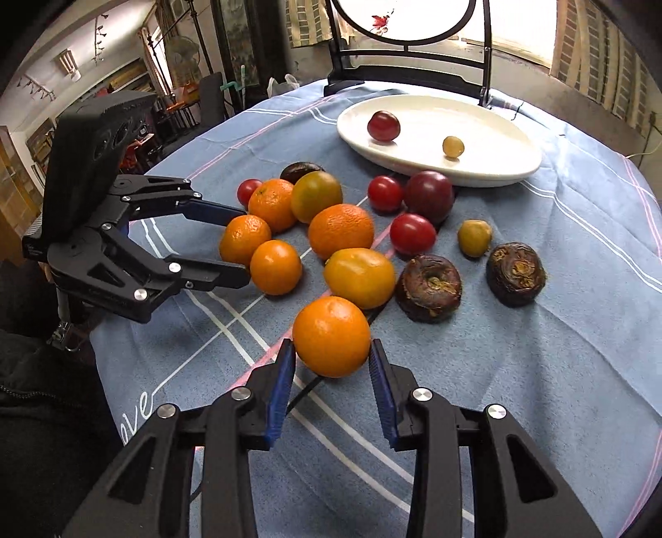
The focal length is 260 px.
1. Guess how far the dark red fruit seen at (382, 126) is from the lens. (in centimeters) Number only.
24
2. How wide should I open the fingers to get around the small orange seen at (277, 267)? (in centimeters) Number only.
3
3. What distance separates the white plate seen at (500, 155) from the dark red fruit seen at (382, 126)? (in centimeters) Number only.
15
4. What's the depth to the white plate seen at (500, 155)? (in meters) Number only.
0.24
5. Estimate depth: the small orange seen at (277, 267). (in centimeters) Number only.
15
